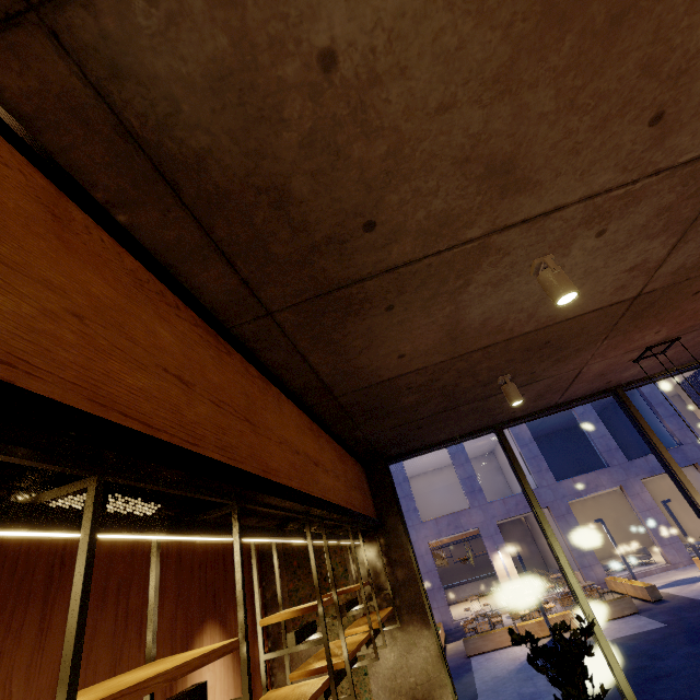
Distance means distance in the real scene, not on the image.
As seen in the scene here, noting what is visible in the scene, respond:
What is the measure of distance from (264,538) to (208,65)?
262 centimetres

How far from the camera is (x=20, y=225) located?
3.60 ft

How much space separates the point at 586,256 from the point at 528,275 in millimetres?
433

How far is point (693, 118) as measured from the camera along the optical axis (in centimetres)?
178

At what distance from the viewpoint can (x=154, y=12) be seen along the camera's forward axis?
1.03 metres

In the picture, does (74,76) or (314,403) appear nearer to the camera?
(74,76)

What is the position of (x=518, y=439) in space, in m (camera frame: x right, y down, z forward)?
(10.31, 5.44, 21.36)

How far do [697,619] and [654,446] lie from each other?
1008 cm

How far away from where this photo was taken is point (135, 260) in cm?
162

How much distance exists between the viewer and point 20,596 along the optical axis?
249 cm

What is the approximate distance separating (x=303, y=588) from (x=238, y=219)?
225 inches

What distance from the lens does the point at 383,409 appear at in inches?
161

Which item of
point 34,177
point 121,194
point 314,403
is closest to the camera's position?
point 34,177

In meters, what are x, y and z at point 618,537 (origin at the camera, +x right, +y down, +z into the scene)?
(18.60, 13.00, 24.25)

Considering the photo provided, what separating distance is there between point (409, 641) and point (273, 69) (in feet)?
20.4

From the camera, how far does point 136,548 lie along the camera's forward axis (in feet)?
11.6

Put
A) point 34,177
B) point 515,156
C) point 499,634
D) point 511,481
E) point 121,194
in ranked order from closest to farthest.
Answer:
point 34,177 → point 121,194 → point 515,156 → point 499,634 → point 511,481

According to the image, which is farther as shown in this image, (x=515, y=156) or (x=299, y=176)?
(x=515, y=156)

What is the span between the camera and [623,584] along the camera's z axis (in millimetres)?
14766

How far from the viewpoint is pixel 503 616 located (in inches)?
684

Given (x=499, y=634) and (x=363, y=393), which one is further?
(x=499, y=634)

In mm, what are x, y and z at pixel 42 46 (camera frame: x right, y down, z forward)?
(-906, -893, 1030)

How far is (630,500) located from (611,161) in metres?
23.4
